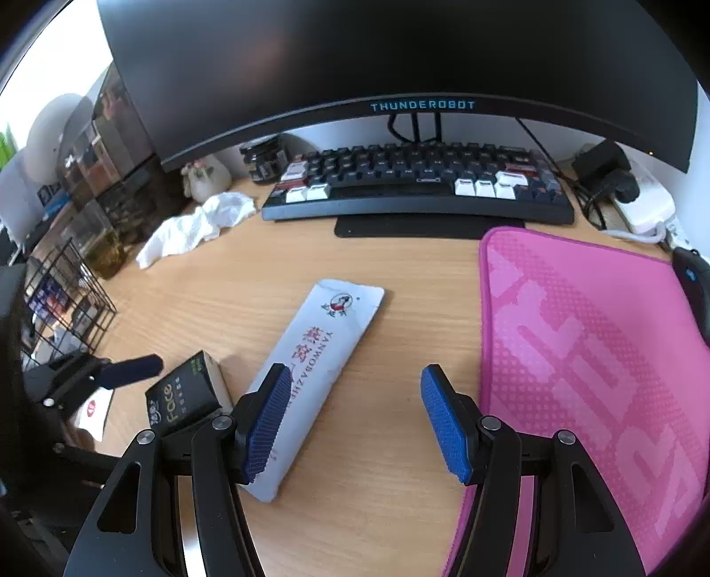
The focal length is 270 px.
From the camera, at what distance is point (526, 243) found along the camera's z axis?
0.18 m

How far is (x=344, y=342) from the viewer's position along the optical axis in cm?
16.2

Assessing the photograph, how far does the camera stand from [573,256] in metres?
0.17

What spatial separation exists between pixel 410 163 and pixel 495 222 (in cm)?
10.3

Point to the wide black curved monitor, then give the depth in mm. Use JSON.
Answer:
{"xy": [399, 66], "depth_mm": 131}

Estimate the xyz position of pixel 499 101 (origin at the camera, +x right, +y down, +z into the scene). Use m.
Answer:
(0.100, -0.135, 0.131)

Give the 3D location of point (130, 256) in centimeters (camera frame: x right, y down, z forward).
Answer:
(-37.9, -7.2, 34.6)

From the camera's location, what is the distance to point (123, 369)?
139 mm

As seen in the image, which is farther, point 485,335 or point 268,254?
point 268,254

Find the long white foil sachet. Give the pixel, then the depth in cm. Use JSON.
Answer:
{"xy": [317, 369], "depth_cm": 15.3}

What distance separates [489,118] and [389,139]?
0.13m

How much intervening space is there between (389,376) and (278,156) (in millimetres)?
325

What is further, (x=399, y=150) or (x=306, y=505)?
(x=399, y=150)

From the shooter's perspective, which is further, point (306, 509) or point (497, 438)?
point (306, 509)

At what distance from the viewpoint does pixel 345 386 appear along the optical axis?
0.497 feet

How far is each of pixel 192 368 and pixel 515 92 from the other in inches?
11.25

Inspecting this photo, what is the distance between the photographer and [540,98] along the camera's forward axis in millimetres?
116

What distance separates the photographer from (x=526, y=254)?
0.18 m

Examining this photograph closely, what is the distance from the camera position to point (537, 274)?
6.48 inches
